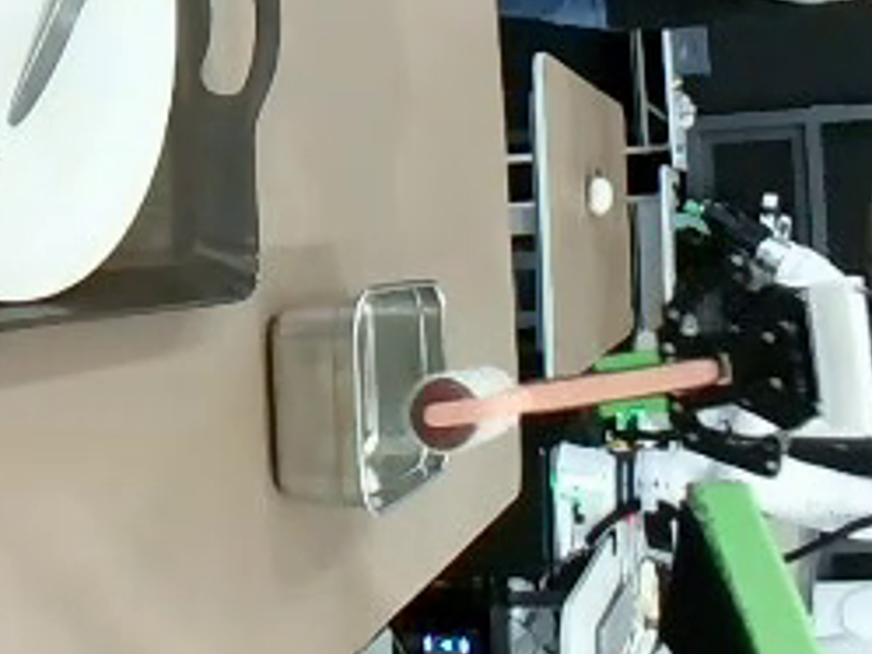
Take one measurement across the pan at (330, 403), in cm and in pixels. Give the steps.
Real size: about 11.1 cm
Edges: (355, 295), (355, 505)
Apparent size = 505 - 295 = 210 px
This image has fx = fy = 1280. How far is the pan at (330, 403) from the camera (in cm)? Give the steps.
Distance = focal length * real size / apparent size = 1280 * 11.1 / 210 = 67.7 cm
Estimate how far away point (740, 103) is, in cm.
413.7
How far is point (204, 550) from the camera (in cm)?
60.2
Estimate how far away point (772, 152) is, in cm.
408.0
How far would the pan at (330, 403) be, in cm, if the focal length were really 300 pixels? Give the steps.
Distance = focal length * real size / apparent size = 300 * 11.1 / 210 = 15.9 cm
